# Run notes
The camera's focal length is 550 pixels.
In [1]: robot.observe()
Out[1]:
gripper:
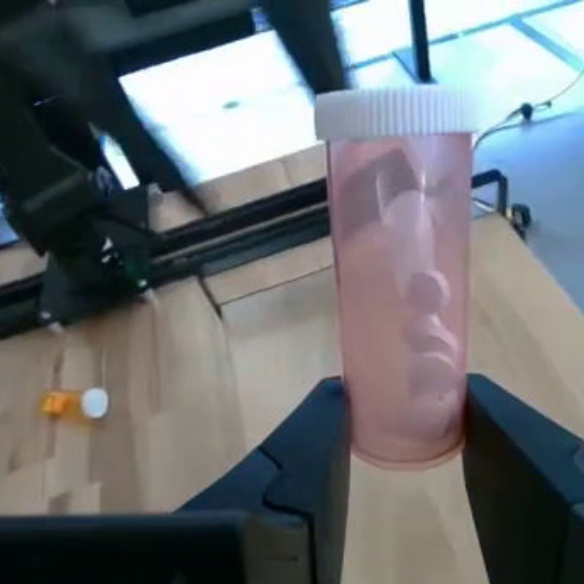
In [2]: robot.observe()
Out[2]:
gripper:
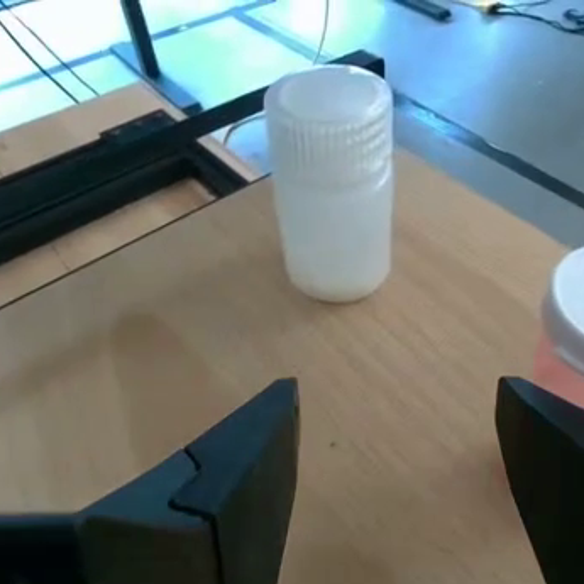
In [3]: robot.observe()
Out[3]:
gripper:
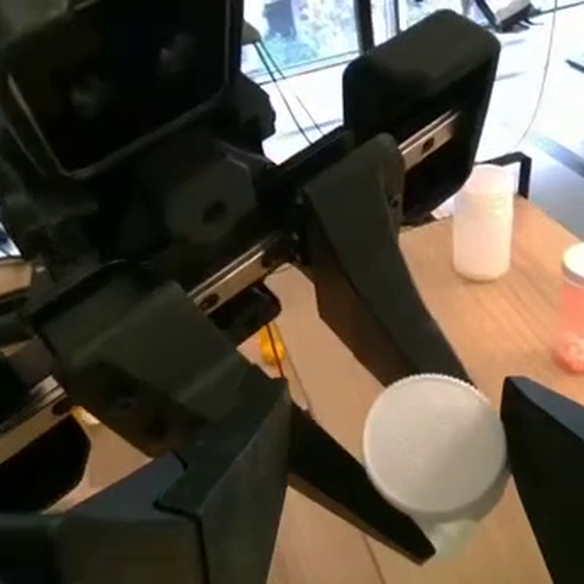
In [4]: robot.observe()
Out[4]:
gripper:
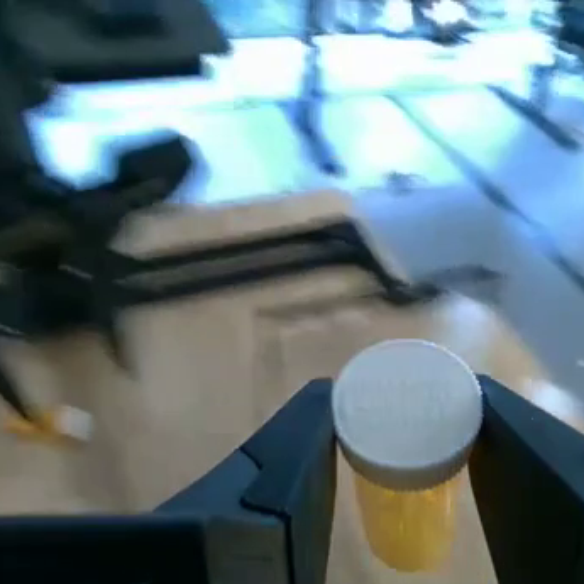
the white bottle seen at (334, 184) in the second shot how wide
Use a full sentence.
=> The width of the white bottle seen at (334, 184) in the second shot is 33 millimeters.
